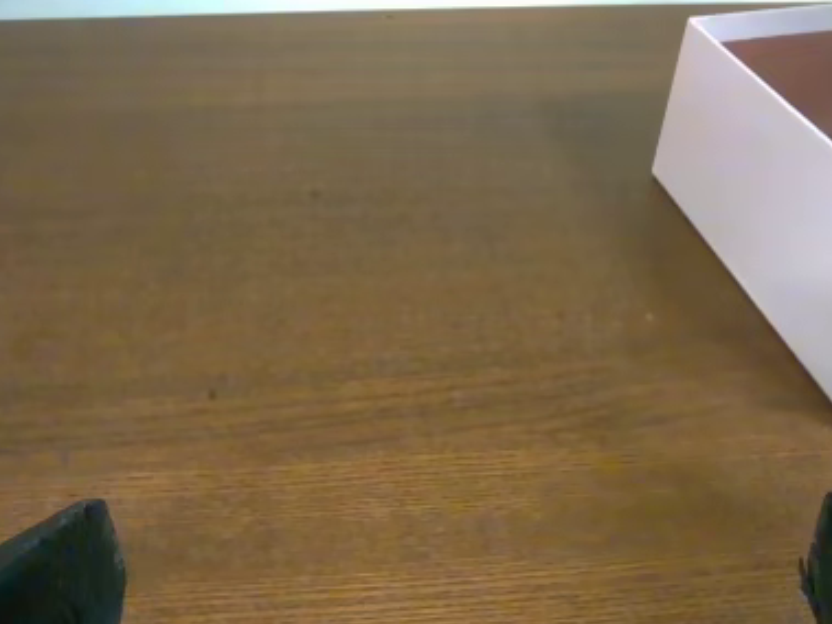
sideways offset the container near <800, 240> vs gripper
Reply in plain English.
The TCP must translate sideways to align with the container near <800, 240>, by 14 cm right.
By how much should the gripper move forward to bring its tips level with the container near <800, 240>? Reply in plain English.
The fingertips would draw even with the container near <800, 240> after a forward move of 21 cm.
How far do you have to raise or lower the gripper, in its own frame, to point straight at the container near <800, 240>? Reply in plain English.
For the arm to point straight at the container near <800, 240>, its up/down shift in the gripper's frame is 4 cm down.
